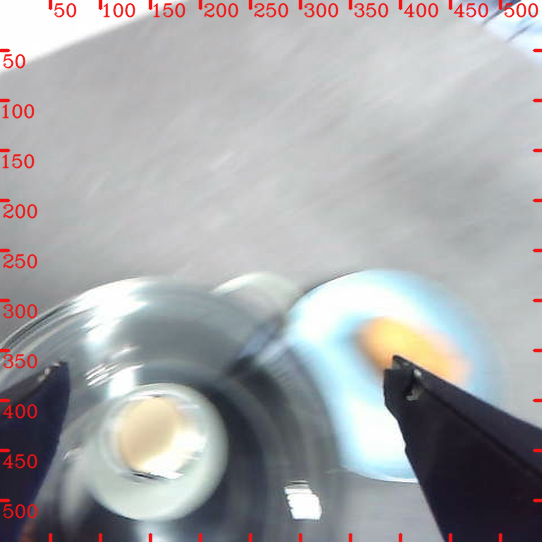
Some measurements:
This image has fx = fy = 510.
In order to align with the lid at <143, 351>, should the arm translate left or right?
From what I can see, left.
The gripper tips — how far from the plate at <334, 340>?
About 40.3 centimeters.
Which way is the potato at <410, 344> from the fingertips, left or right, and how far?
For the potato at <410, 344>: 16.5 centimeters to the right.
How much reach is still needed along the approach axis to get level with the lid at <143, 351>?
22.4 centimeters ahead.
